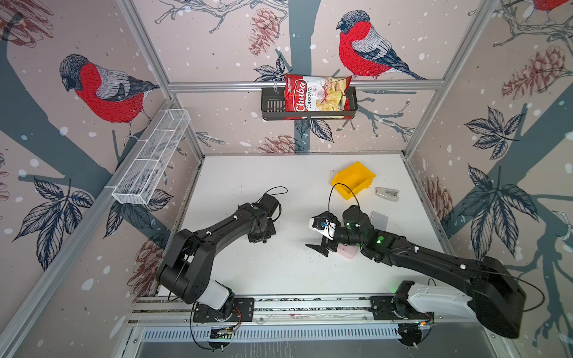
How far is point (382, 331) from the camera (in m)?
0.710
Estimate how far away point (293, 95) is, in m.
0.894
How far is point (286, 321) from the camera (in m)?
0.731
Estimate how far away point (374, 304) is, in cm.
75.0
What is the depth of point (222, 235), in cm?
50.8
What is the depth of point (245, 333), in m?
0.709
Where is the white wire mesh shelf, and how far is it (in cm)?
(138, 186), 70.9 cm
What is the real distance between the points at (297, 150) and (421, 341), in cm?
95.4
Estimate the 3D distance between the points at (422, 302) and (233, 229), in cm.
55.0
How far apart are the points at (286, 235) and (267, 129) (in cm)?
55.5
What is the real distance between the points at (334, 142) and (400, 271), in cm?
70.2
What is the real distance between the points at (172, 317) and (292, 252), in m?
0.468
